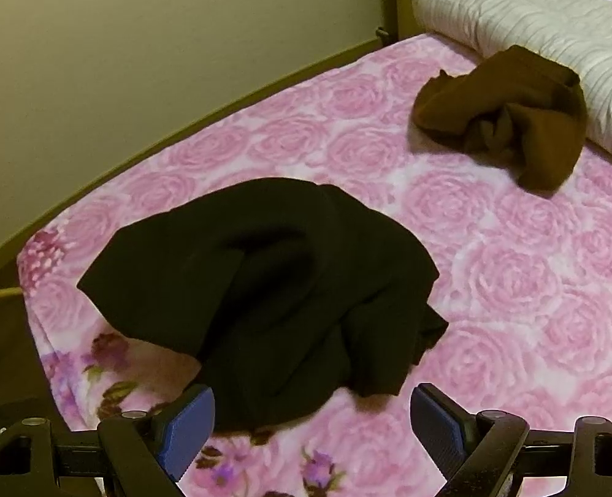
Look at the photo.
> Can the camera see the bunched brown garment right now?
yes
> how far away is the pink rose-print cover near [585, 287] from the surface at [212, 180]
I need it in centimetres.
55.3
